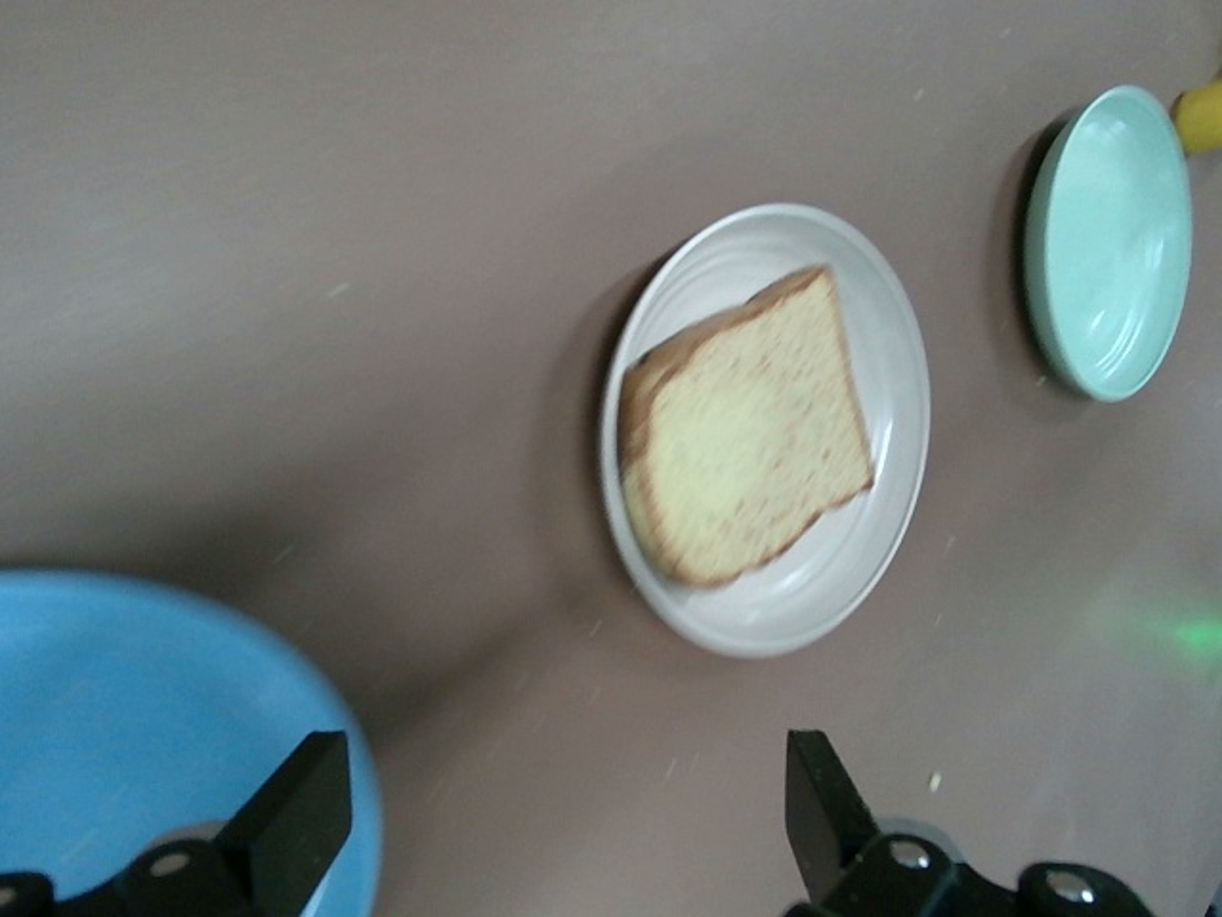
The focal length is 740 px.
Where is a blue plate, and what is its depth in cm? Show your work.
Location: (1110, 218)
Opposite edges: (1107, 92), (1107, 400)
Apparent span = 400 - 92 = 308 px
True span ≈ 19.5 cm
Distance = focal length × true span / apparent span = 740 × 19.5 / 308 = 46.9 cm
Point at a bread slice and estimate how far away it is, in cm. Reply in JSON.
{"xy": [745, 444], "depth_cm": 32.2}
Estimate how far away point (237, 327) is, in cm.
23.5
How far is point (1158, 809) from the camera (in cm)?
67.1
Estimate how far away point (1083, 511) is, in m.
0.543
